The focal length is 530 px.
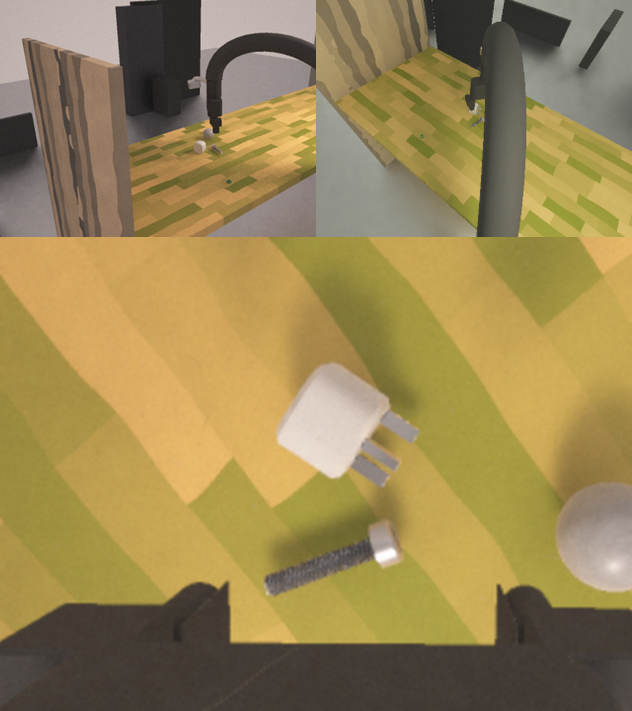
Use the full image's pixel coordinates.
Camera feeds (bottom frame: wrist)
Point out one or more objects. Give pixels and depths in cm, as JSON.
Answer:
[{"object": "charger", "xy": [341, 424], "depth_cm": 19.0}, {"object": "bolt", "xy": [341, 559], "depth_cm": 22.7}, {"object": "ball", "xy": [614, 536], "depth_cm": 17.3}]

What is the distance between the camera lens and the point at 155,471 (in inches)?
9.93

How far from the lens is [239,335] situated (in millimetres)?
233

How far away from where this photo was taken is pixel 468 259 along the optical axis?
20.6 cm

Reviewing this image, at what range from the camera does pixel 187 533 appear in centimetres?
25.4

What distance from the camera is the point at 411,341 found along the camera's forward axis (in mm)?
217

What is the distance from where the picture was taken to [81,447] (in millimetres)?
258

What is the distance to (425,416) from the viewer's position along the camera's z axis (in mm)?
221
